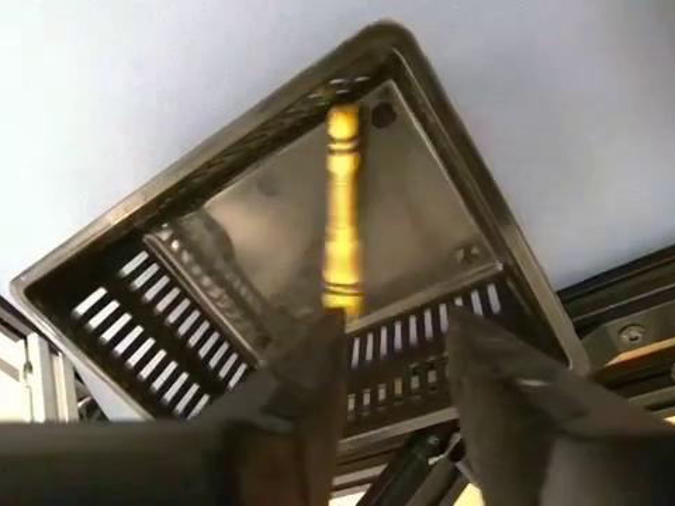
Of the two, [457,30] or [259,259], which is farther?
[259,259]

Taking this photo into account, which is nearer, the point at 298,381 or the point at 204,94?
the point at 298,381

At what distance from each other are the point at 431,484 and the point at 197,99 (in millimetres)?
160

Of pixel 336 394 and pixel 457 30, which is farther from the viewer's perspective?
pixel 457 30

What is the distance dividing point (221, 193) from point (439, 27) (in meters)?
0.099

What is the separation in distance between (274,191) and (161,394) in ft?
0.306

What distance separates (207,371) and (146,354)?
29 mm

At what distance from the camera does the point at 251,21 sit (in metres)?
0.145

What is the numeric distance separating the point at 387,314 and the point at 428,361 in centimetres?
3.5

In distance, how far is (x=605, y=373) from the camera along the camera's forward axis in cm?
19.2

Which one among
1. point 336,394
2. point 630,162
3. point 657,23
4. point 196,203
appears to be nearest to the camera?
point 336,394

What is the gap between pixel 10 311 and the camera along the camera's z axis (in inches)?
9.83

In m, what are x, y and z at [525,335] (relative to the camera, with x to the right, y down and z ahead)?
(0.062, 0.027, 0.148)

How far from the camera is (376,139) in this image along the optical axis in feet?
0.519

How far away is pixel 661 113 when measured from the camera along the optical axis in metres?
0.138

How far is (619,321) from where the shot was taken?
16.5cm

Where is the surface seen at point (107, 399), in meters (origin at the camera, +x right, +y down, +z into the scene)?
(-0.135, 0.087, 0.274)

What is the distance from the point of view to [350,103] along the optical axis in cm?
15.1

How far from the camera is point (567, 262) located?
174 mm

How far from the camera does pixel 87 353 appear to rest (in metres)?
0.169

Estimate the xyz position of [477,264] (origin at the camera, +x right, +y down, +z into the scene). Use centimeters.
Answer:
(5.5, 0.5, 17.7)

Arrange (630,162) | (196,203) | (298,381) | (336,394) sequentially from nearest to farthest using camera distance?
(298,381)
(336,394)
(630,162)
(196,203)

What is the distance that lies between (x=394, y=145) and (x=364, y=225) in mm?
35
